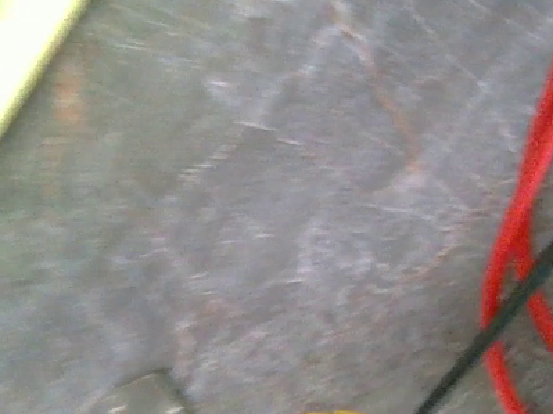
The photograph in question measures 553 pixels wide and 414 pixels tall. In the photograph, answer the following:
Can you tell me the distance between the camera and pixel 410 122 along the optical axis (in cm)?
10.7

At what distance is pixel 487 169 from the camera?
0.100 meters

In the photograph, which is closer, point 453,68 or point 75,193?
point 453,68

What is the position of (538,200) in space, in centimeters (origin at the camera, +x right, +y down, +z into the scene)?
(4.8, -0.1, 9.5)

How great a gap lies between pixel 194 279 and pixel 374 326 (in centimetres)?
5.0

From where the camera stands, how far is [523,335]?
9.9 cm

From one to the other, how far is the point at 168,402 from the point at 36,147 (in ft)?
0.274

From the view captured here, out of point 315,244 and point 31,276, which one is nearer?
point 315,244

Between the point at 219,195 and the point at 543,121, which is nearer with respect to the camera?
the point at 543,121

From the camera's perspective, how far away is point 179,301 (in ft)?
0.476

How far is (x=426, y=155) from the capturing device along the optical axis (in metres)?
0.106

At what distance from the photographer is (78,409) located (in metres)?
0.173

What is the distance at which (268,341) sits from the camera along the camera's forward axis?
131 mm

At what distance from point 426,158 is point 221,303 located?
0.064 m

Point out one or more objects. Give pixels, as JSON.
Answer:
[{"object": "black cable", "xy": [552, 262]}]

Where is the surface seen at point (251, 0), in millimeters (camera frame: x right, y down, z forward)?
(-5, -46, 124)

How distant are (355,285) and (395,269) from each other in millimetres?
10

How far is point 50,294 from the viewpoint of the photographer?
0.173 meters
